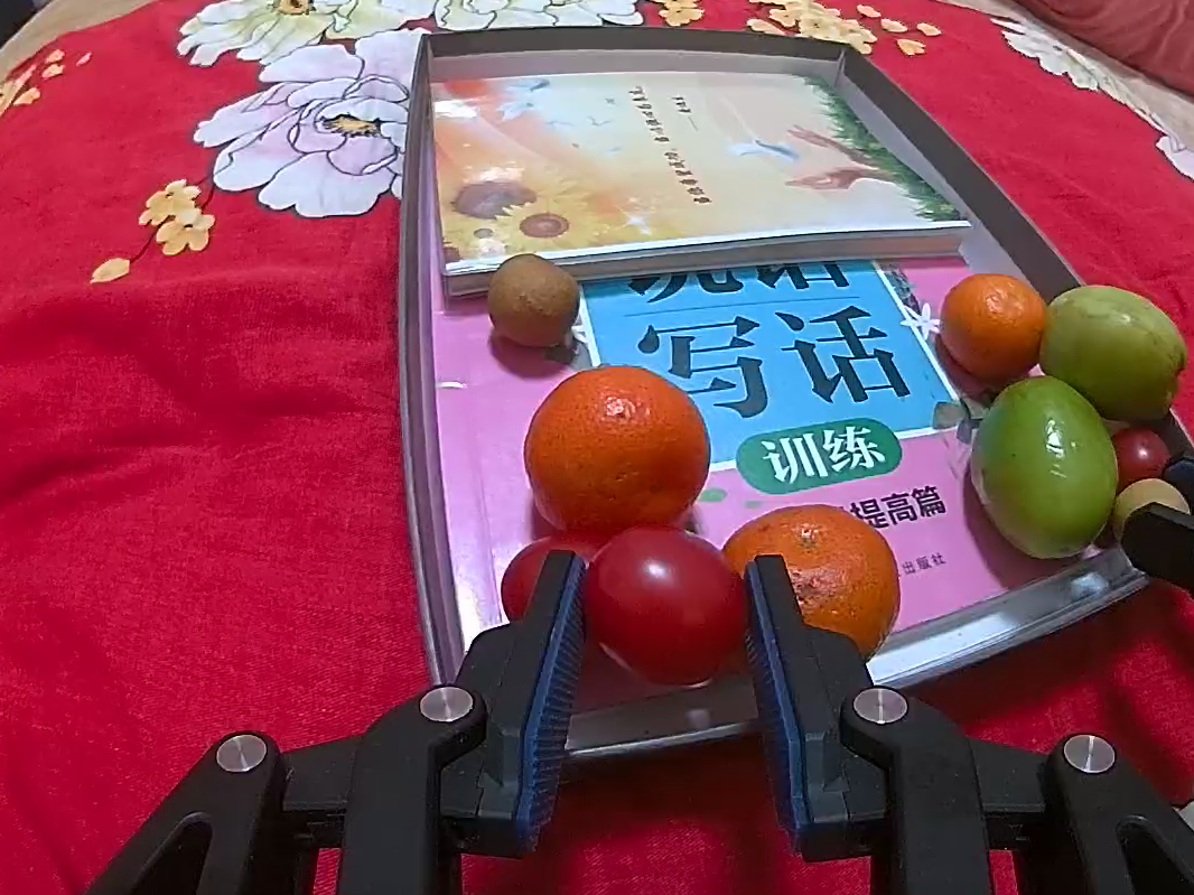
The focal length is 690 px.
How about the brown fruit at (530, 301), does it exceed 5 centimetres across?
No.

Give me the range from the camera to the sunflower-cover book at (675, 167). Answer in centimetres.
It's 25.8 centimetres away.

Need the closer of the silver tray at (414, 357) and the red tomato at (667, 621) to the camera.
I'd say the red tomato.

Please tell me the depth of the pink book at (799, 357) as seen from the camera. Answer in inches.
It's about 8.3 inches away.

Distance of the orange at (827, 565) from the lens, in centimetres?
Estimated at 13.2 centimetres.

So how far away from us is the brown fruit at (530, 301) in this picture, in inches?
7.3 inches.

